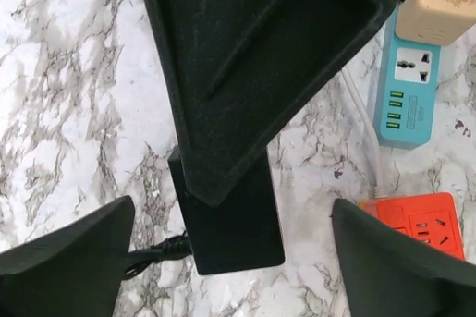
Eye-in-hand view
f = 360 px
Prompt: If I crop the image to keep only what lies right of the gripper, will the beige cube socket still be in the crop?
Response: Yes

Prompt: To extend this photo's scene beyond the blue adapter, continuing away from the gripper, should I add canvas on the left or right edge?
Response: Right

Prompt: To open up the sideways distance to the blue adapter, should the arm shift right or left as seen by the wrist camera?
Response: Left

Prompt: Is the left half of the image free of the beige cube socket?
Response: Yes

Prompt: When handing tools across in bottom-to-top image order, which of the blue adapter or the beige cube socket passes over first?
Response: The blue adapter

